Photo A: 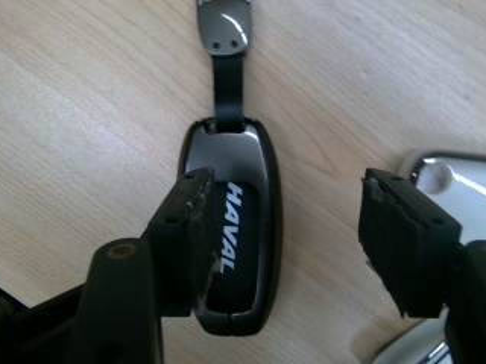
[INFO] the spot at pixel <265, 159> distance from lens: 12.5 centimetres
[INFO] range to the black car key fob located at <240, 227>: 12.7 centimetres
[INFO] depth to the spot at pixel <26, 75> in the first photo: 14.5 centimetres
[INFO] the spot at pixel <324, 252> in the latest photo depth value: 14.2 centimetres
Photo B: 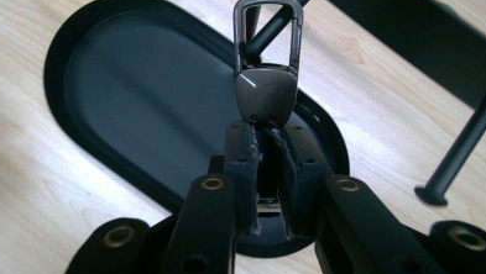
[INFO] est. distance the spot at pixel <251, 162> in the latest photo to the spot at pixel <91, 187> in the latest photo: 23.3 centimetres
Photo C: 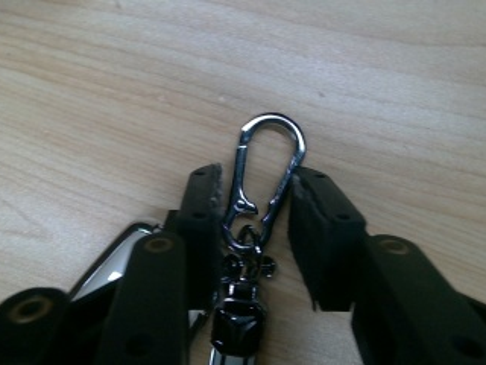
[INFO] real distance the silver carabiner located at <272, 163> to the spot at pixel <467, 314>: 6.9 centimetres
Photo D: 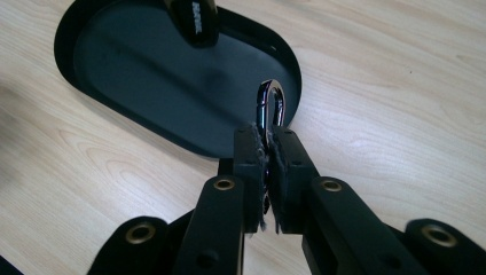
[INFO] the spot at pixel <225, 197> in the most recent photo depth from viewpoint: 6.7 centimetres
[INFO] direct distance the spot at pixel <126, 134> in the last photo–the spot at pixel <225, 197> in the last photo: 25.1 centimetres
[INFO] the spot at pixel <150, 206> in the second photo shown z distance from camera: 25.7 centimetres
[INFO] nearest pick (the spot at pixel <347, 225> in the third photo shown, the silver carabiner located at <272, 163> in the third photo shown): the spot at pixel <347, 225> in the third photo shown
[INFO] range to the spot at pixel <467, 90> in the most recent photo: 25.5 centimetres
